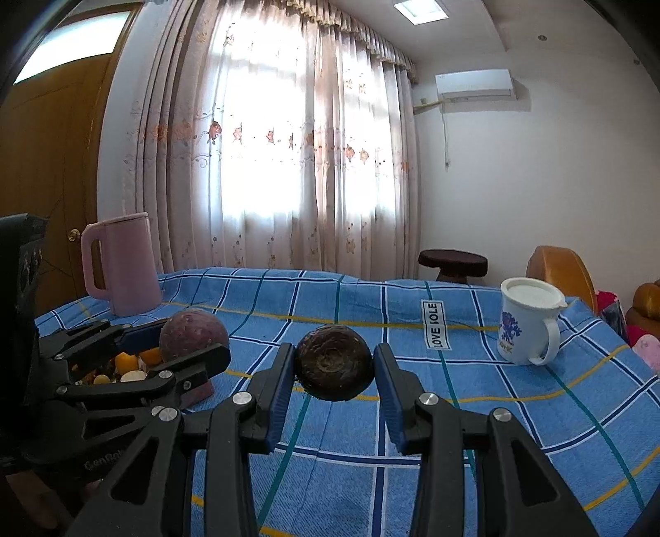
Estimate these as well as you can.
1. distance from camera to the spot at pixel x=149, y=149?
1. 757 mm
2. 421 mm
1
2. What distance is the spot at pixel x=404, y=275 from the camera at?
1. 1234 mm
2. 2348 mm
2
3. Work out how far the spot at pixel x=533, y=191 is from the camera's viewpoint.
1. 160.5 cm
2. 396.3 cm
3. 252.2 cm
1
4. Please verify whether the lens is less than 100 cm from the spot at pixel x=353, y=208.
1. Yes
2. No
2
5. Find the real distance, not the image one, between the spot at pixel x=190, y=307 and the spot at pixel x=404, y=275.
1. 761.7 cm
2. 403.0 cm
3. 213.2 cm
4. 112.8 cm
3
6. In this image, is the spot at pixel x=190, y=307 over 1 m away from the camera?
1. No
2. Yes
1
